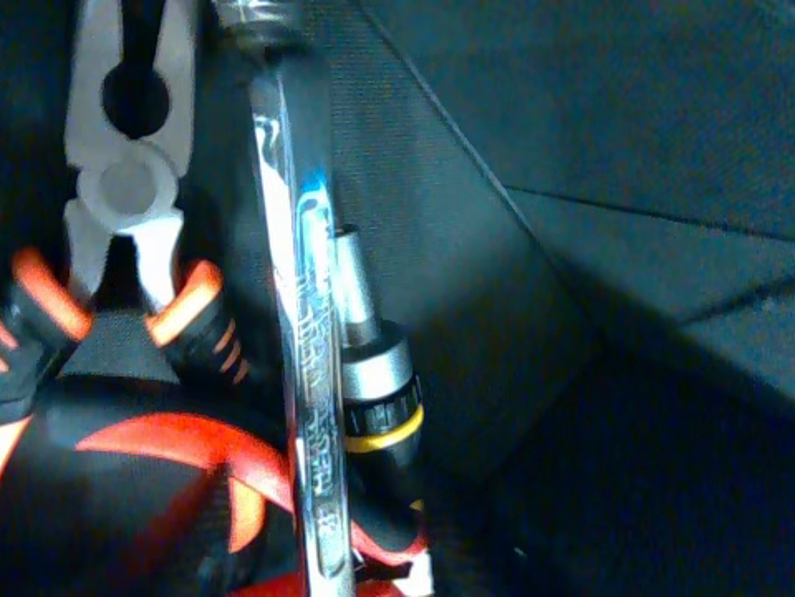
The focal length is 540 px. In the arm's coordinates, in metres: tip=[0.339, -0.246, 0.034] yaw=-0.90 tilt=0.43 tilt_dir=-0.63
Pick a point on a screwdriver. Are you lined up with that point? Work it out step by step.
Screwdriver: pixel (370, 359)
Where the gripper would land: (321, 483)
Error right in the image ≈ 0.019 m
Error up in the image ≈ 0.013 m
Image right, in the arm's axes = (cos(yaw), sin(yaw)) = (cos(-0.90), sin(-0.90)) = (0.622, -0.783)
Image up, in the arm's axes = (-sin(yaw), cos(yaw)) = (0.783, 0.622)
Move = error right · image right + error up · image up = 0.019 · (0.622, -0.783) + 0.013 · (0.783, 0.622) = (0.022, -0.007) m
New position = tip + move = (0.339, -0.246) + (0.022, -0.007) = (0.361, -0.253) m
Distance to move = √(0.022² + (-0.007)²) = 0.023 m
Lined up (within 0.02 m)? 0.023 ≥ 0.02, so no
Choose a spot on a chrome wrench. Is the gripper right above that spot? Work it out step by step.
Chrome wrench: pixel (303, 332)
Where the gripper would land: (321, 483)
Error right in the image ≈ -0.002 m
Error up in the image ≈ 0.028 m
Image right, in the arm's axes = (cos(yaw), sin(yaw)) = (cos(-0.90), sin(-0.90)) = (0.622, -0.783)
Image up, in the arm's axes = (-sin(yaw), cos(yaw)) = (0.783, 0.622)
Move = error right · image right + error up · image up = -0.002 · (0.622, -0.783) + 0.028 · (0.783, 0.622) = (0.021, 0.019) m
New position = tip + move = (0.339, -0.246) + (0.021, 0.019) = (0.360, -0.227) m
Distance to move = √(0.021² + 0.019²) = 0.028 m
Lined up (within 0.02 m)? 0.028 ≥ 0.02, so no
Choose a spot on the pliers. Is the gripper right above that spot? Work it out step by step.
Pliers: pixel (131, 183)
Where the gripper would land: (321, 483)
Error right in the image ≈ -0.024 m
Error up in the image ≈ 0.051 m
Image right, in the arm's axes = (cos(yaw), sin(yaw)) = (cos(-0.90), sin(-0.90)) = (0.622, -0.783)
Image up, in the arm's axes = (-sin(yaw), cos(yaw)) = (0.783, 0.622)
Move = error right · image right + error up · image up = -0.024 · (0.622, -0.783) + 0.051 · (0.783, 0.622) = (0.025, 0.051) m
New position = tip + move = (0.339, -0.246) + (0.025, 0.051) = (0.364, -0.195) m
Distance to move = √(0.025² + 0.051²) = 0.057 m
Lined up (within 0.02 m)? 0.057 ≥ 0.02, so no
